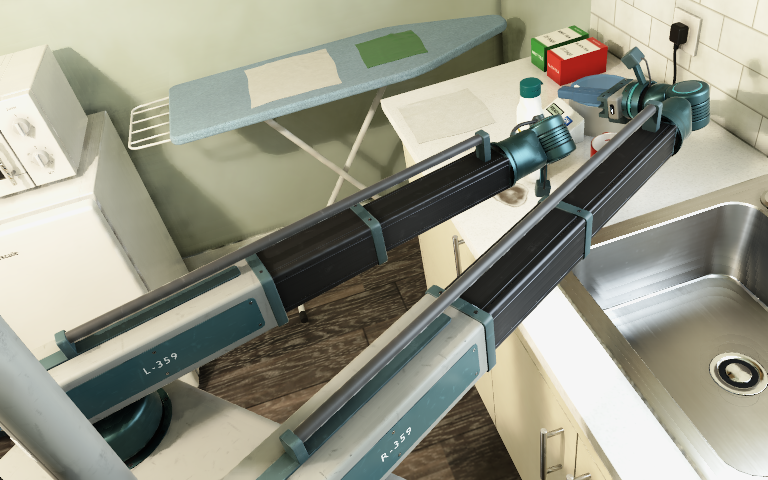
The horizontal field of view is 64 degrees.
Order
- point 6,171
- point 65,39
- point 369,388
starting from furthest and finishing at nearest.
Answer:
point 65,39 > point 6,171 > point 369,388

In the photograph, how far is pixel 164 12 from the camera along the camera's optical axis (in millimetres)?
1967

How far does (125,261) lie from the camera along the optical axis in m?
1.772

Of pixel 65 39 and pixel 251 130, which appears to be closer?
pixel 65 39

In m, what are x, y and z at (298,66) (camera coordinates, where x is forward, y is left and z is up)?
(2.002, 0.277, 0.561)

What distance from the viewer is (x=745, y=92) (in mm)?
1235

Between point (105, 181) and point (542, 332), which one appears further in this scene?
point (105, 181)

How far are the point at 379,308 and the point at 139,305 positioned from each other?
1636mm

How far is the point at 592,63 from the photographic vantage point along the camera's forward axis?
5.123 ft

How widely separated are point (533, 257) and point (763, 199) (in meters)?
0.650

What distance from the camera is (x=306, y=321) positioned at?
7.721 ft

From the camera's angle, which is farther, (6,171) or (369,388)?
(6,171)

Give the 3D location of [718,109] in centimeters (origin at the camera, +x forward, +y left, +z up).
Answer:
(132.5, -71.6, 27.9)

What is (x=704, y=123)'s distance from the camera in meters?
0.983

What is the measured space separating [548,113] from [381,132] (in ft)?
3.642

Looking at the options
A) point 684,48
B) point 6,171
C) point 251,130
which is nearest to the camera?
point 684,48

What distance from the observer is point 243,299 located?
779mm

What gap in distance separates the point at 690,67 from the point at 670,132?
57.7 centimetres

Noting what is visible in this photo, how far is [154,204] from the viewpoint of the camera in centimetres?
236.3

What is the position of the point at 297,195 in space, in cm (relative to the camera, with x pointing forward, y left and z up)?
(251.6, 35.2, 18.1)

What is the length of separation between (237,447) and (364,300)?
161.7cm

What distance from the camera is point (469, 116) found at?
1.534m

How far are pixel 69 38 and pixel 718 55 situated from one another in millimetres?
1816
